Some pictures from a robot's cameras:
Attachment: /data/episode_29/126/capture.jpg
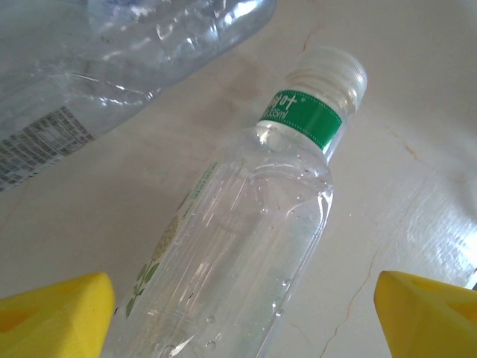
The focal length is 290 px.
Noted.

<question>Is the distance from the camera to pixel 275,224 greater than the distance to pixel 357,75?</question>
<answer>no</answer>
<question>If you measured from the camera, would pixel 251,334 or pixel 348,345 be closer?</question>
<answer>pixel 251,334</answer>
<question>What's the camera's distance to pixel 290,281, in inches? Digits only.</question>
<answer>4.5</answer>
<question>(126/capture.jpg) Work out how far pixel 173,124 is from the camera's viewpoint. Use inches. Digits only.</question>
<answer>6.1</answer>
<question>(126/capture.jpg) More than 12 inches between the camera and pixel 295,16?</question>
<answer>no</answer>
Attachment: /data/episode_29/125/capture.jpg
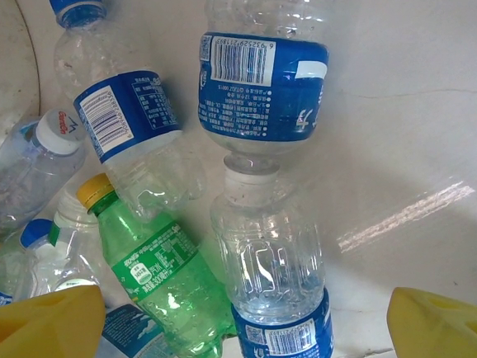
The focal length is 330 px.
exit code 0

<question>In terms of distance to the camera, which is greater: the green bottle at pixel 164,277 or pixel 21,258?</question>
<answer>pixel 21,258</answer>
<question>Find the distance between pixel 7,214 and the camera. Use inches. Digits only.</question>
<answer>11.2</answer>
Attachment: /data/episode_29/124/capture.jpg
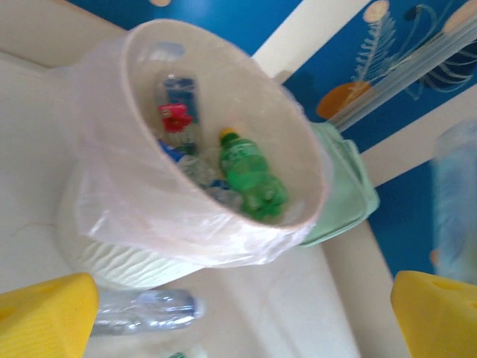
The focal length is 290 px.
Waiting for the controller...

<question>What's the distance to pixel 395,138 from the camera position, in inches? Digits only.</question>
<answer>31.2</answer>
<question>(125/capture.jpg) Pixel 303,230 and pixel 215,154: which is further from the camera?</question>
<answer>pixel 215,154</answer>
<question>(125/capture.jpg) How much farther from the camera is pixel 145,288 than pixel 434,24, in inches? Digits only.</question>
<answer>2.4</answer>
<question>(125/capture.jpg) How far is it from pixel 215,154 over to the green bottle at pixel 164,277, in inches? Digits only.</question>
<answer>3.6</answer>
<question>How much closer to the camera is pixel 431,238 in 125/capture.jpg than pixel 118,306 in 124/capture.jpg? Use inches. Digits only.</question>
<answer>7.2</answer>
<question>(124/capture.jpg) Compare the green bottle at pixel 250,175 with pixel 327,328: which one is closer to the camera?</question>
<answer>green bottle at pixel 250,175</answer>
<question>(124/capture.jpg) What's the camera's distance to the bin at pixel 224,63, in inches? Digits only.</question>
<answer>15.4</answer>
